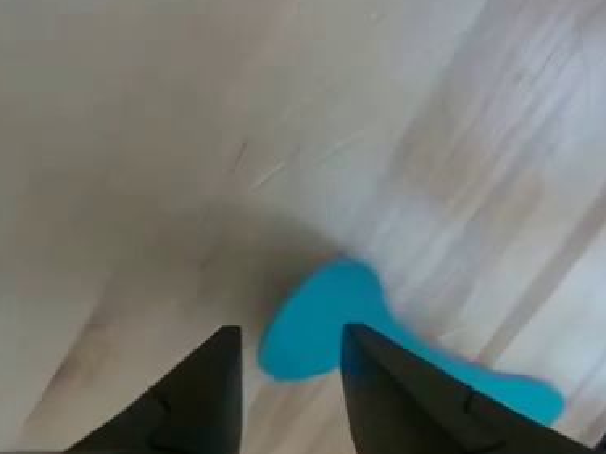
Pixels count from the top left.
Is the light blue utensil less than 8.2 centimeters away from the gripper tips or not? yes
